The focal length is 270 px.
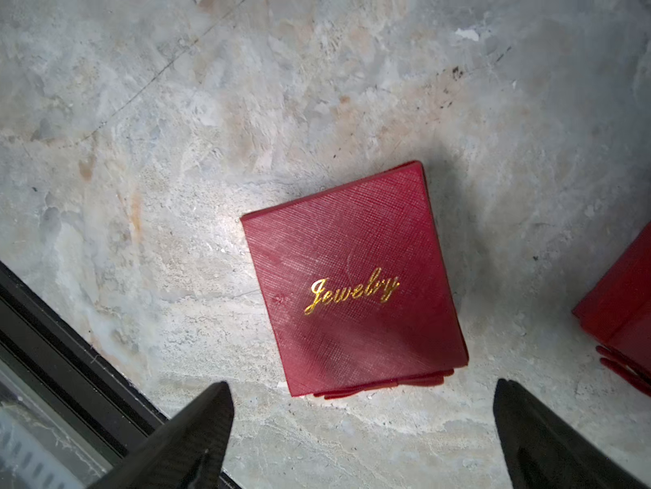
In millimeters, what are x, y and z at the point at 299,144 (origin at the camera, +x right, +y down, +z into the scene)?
(-13, -52, 153)

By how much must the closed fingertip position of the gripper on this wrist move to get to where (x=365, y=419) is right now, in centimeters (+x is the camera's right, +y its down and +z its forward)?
(1.3, 4.8, 6.9)

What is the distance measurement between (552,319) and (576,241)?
0.127ft

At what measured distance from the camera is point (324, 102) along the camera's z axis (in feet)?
0.481

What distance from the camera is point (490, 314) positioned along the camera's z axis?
0.137 m

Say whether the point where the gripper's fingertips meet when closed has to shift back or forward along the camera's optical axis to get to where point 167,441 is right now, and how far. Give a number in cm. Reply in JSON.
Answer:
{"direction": "back", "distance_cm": 2.4}

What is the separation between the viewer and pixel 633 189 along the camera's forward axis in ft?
0.369

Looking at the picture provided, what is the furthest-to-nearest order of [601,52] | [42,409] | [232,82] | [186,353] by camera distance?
1. [42,409]
2. [186,353]
3. [232,82]
4. [601,52]

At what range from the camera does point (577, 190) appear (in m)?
0.119

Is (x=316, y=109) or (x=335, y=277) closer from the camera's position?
(x=335, y=277)

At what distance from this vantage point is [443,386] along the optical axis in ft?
0.488

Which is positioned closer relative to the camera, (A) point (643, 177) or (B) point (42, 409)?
(A) point (643, 177)

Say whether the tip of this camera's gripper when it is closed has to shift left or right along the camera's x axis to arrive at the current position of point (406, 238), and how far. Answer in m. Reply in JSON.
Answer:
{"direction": "right", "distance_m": 0.022}

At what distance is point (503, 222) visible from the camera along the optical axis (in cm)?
13.0

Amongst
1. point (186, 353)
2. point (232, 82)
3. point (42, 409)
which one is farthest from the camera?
point (42, 409)

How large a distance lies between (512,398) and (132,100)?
234 millimetres

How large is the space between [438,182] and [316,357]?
0.101 meters

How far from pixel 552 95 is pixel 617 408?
0.499 feet

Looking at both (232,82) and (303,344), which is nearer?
(303,344)

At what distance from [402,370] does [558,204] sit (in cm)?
10.7

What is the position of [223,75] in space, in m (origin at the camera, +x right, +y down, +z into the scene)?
(-0.056, -0.087, 0.160)

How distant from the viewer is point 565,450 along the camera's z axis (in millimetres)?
61

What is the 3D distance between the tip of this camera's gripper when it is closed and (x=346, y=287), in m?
0.042

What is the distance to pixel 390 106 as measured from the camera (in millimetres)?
138

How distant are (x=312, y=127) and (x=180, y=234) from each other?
0.102 metres

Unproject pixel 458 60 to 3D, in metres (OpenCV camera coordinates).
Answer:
(0.065, -0.084, 0.126)

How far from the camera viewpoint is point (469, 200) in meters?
0.133
